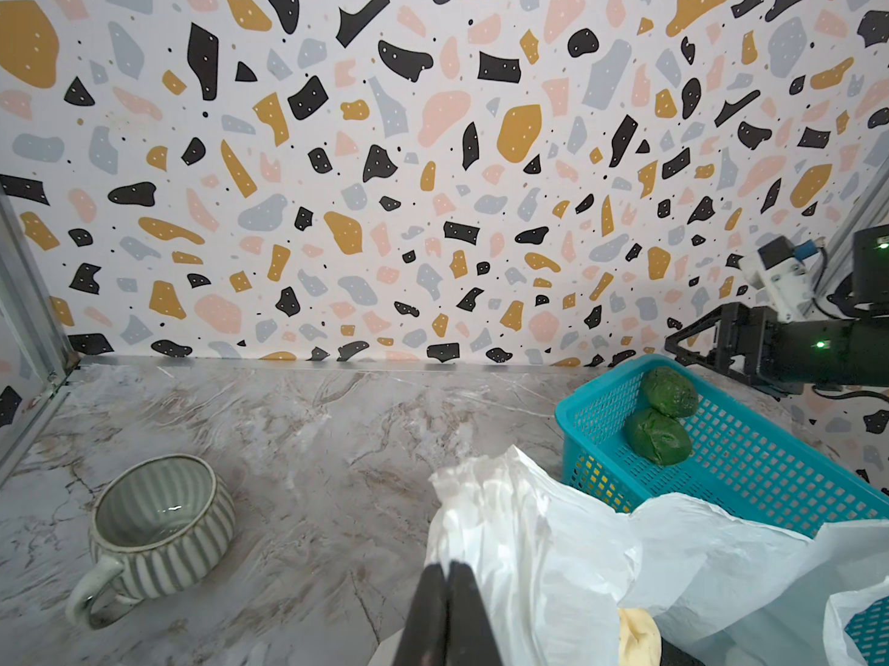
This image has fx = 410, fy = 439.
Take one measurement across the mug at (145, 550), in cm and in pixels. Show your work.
Real span ≈ 10.0 cm
Edge pixels: (112, 481), (167, 594)
Span in the image = √((167 − 112)² + (594 − 481)²) = 126 px
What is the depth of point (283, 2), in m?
0.40
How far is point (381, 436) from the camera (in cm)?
52.9
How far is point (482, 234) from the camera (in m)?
0.59
